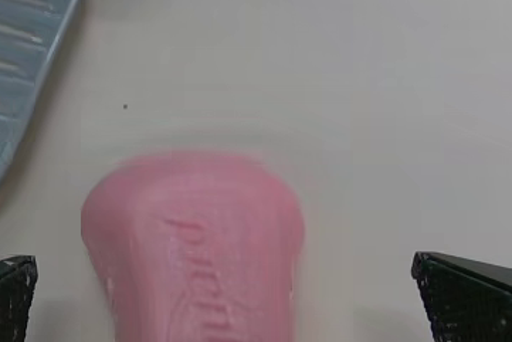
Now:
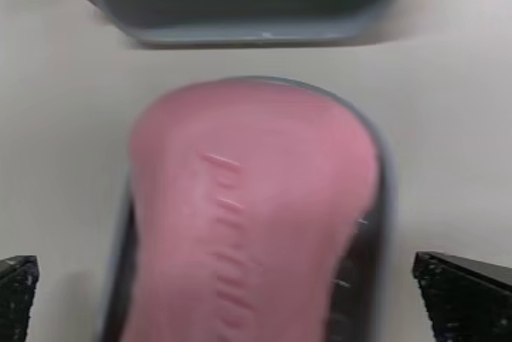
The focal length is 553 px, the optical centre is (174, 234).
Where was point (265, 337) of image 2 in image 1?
moved
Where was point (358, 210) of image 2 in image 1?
moved
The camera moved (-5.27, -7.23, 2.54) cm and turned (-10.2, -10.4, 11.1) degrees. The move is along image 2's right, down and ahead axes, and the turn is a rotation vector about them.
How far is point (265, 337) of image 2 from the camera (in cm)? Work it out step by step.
In image 1: it moved, so can't triangulate
Depth ≈ 8.4 cm
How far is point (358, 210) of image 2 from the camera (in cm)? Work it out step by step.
In image 1: it moved, so can't triangulate
Depth ≈ 9.6 cm
